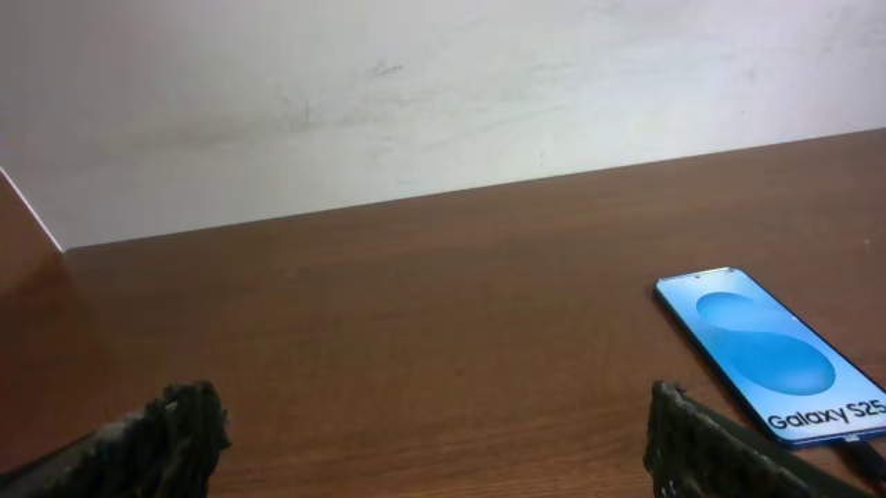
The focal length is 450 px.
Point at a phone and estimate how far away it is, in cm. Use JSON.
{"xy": [813, 401], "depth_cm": 26.1}
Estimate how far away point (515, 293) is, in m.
0.405
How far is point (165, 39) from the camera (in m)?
0.516
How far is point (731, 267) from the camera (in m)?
0.374
